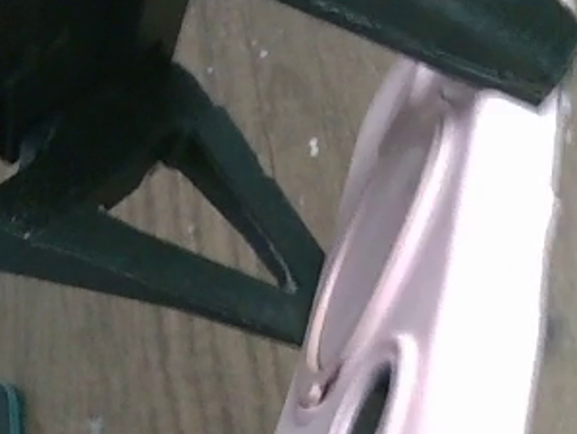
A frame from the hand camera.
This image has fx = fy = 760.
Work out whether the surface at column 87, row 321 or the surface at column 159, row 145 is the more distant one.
the surface at column 87, row 321
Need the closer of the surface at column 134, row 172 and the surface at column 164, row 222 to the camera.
the surface at column 134, row 172
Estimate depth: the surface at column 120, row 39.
roughly 169 millimetres
